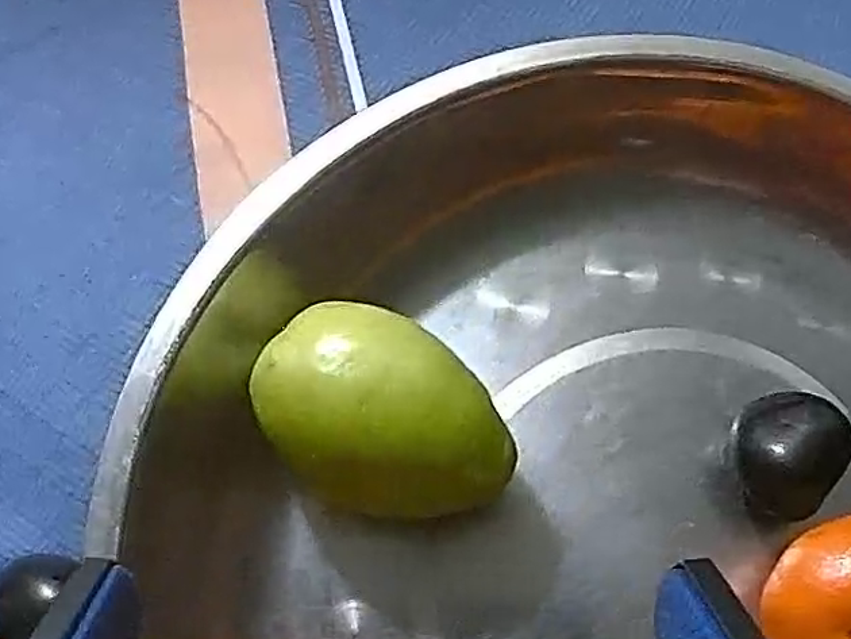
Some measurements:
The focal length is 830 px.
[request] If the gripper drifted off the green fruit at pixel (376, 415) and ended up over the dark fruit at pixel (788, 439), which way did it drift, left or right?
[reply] right
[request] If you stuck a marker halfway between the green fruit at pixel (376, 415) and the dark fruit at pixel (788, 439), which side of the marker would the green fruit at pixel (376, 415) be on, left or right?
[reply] left
